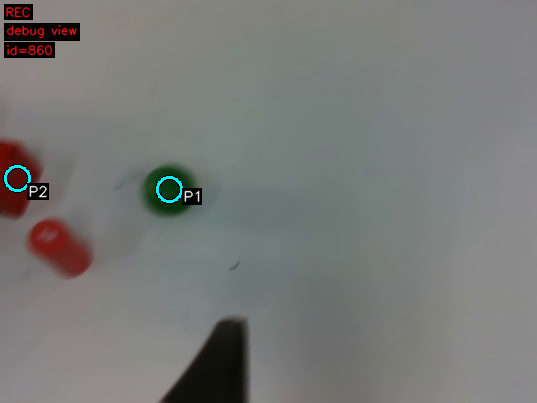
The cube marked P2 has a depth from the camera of 443 millimetres.
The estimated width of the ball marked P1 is 45 millimetres.
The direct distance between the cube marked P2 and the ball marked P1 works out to 132 millimetres.
